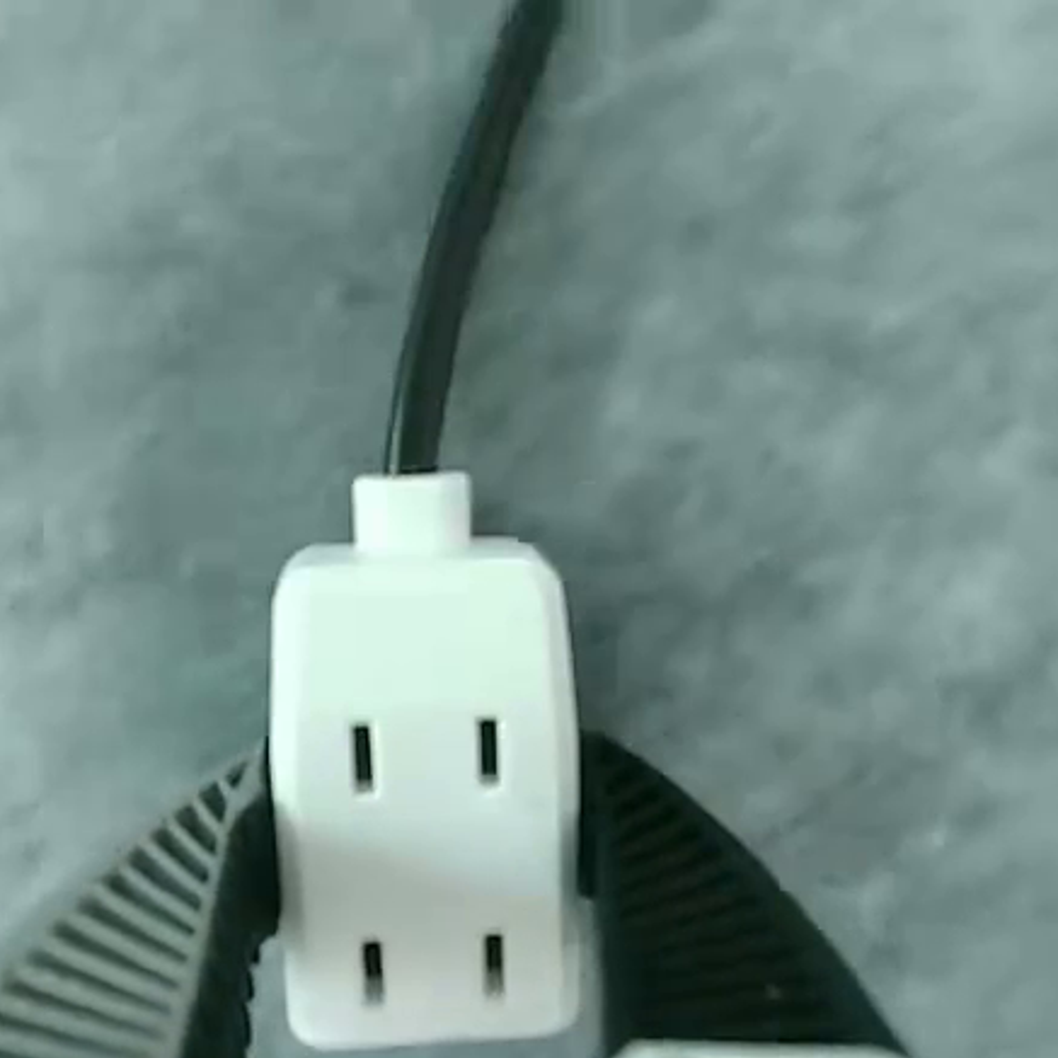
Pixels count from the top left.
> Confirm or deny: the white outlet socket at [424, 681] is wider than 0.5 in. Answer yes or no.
yes
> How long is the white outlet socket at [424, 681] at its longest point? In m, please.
~0.052 m
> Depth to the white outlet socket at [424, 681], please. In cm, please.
~9.5 cm
